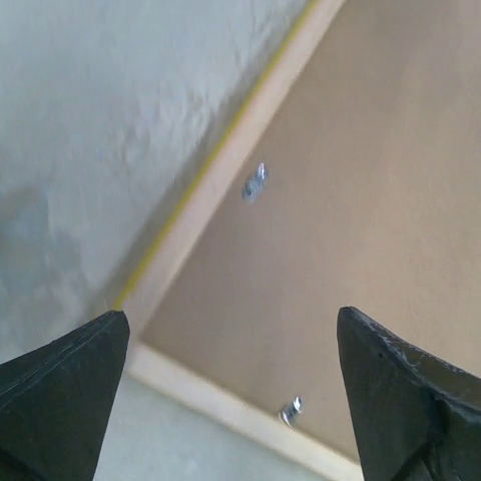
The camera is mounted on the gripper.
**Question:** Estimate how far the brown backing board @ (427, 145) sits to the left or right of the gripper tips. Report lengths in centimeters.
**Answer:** 13.9 cm right

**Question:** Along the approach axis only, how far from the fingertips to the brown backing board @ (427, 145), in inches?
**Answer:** About 7.7 in

